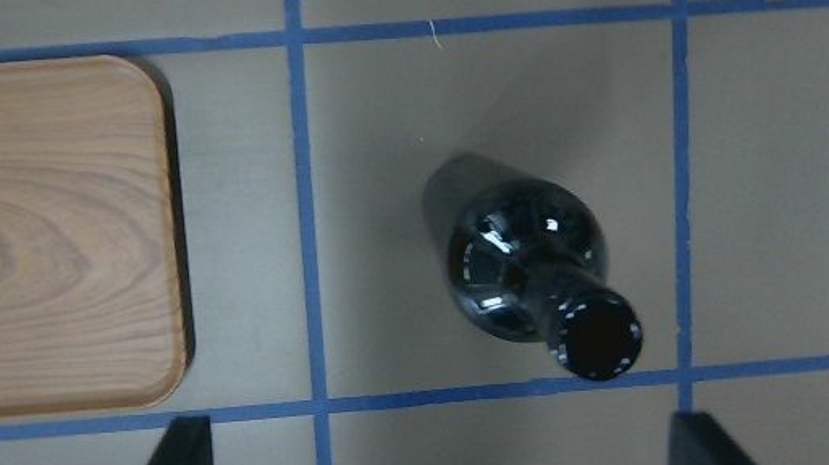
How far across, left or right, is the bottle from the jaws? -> 1.9 inches to the right
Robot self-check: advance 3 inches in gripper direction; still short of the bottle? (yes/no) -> Yes
